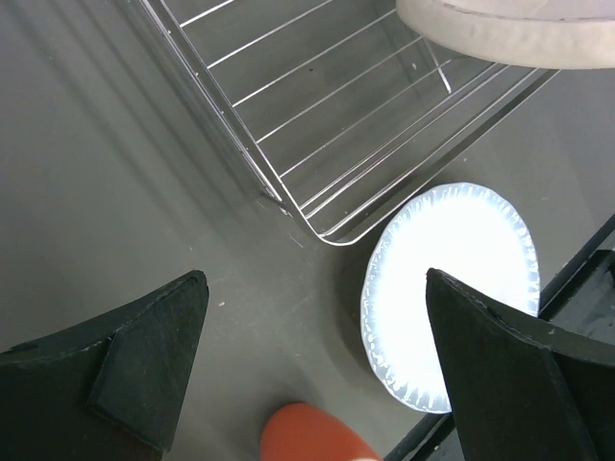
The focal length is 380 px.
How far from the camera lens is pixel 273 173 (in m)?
0.303

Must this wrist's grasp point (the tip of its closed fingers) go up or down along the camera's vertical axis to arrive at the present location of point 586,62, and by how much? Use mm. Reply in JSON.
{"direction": "up", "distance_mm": 92}

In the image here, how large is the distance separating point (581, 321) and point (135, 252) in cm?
52.2

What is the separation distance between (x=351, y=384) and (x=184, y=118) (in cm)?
26.8

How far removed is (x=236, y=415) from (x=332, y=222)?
0.177m

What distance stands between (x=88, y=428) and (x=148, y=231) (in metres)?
0.211

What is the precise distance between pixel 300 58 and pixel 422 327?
0.268 m

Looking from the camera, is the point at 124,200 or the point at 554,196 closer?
the point at 124,200

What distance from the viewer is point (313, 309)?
0.325 meters

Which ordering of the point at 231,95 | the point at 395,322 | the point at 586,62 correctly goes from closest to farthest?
the point at 586,62, the point at 231,95, the point at 395,322

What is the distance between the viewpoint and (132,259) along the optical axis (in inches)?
10.42

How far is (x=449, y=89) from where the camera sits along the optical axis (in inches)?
14.59

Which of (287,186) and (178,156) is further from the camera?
(287,186)

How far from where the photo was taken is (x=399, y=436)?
1.214 feet

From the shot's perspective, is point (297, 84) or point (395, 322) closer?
point (297, 84)

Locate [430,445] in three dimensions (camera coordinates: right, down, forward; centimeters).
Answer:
(12.4, 22.6, 39.3)

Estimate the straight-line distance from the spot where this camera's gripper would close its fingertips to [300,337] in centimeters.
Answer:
18.7

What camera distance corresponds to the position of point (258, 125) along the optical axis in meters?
0.295

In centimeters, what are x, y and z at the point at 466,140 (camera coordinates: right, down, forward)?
(15.8, -9.3, 38.4)

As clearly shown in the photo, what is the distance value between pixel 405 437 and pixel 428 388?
0.081 metres

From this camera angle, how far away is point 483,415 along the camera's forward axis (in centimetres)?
9.7

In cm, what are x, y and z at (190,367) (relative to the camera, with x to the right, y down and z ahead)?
(-4.3, 4.8, 13.1)

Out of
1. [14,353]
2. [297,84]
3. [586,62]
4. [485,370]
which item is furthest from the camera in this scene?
[297,84]

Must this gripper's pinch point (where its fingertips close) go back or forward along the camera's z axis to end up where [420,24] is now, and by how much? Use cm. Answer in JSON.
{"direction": "forward", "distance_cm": 5.4}

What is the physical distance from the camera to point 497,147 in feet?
1.319

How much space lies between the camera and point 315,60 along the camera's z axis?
31.1cm

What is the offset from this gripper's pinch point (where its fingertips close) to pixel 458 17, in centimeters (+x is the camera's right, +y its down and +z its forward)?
(7.2, -12.6, 3.6)
